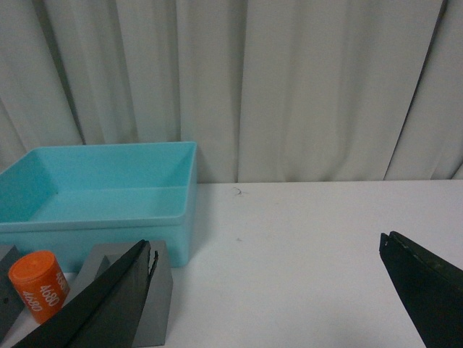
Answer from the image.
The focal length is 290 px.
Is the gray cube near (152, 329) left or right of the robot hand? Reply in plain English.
To reach the gray cube near (152, 329), the hand has to go left.
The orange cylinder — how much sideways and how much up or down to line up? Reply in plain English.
Aligning the claw with the orange cylinder in the gripper's frame takes 0.224 m left and 0.182 m down.
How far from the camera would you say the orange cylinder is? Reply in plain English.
The camera's distance to the orange cylinder comes out to 0.315 m.
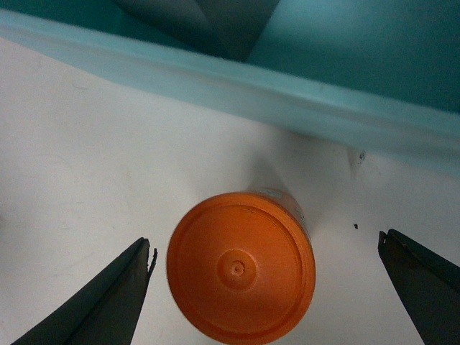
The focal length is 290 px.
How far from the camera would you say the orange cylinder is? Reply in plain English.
The camera's distance to the orange cylinder comes out to 0.086 m.
